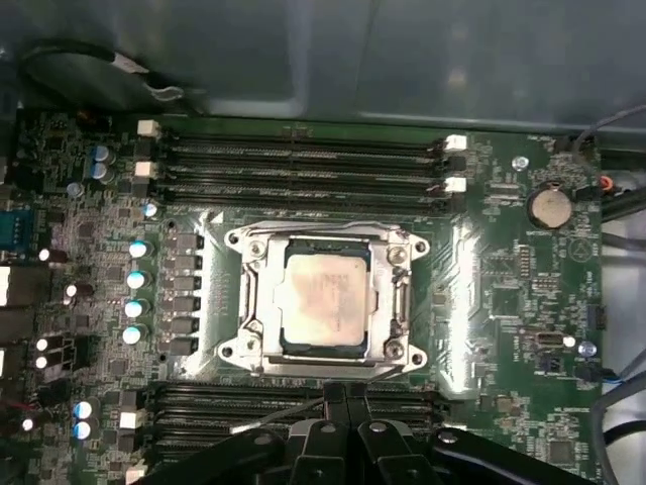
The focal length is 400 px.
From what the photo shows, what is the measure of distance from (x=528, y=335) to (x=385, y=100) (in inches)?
5.38

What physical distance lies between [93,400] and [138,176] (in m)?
0.110

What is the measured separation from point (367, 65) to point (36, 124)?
0.171 m

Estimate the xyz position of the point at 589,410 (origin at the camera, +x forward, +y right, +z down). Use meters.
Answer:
(0.197, 0.134, 0.081)

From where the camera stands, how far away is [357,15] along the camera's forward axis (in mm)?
126

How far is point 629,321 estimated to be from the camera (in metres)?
0.217

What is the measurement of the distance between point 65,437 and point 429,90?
23.5 centimetres

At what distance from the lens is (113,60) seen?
159 mm

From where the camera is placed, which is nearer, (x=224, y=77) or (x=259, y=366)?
(x=224, y=77)

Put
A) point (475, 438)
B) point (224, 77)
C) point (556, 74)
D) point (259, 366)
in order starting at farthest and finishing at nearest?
point (259, 366), point (224, 77), point (556, 74), point (475, 438)

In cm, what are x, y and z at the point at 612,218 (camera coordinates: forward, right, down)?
(21.8, 16.0, -1.6)

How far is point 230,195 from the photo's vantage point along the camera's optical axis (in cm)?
20.0

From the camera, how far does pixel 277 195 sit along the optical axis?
201mm

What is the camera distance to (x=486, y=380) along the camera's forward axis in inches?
7.85

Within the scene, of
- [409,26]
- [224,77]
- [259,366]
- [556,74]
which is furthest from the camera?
[259,366]

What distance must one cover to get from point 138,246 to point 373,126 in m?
0.131

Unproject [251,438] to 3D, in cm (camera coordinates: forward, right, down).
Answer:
(10.3, -1.8, 5.0)

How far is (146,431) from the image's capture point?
183mm

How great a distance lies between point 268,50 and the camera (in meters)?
0.150

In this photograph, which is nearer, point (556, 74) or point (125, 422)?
point (556, 74)

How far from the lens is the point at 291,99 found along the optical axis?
0.192 m

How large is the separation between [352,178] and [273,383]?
10.9 cm

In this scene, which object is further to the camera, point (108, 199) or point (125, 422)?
point (108, 199)
